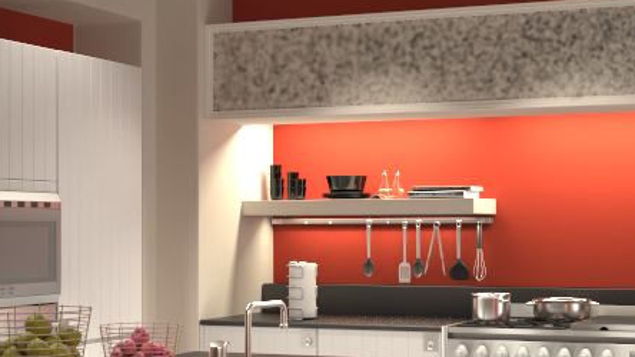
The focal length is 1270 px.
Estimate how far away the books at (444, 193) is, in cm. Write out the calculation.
Edge pixels: (407, 193), (480, 192)
Physical size ≈ 39.5 cm
Size in pixels = √((480 − 407)² + (193 − 192)²) = 73 px
Depth = focal length × physical size ÷ size in pixels = 1270 × 39.5 ÷ 73 = 687.2 cm
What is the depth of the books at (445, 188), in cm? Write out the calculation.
Edge pixels: (410, 189), (483, 188)
Physical size ≈ 39.5 cm
Size in pixels = √((483 − 410)² + (189 − 188)²) = 73 px
Depth = focal length × physical size ÷ size in pixels = 1270 × 39.5 ÷ 73 = 687.2 cm
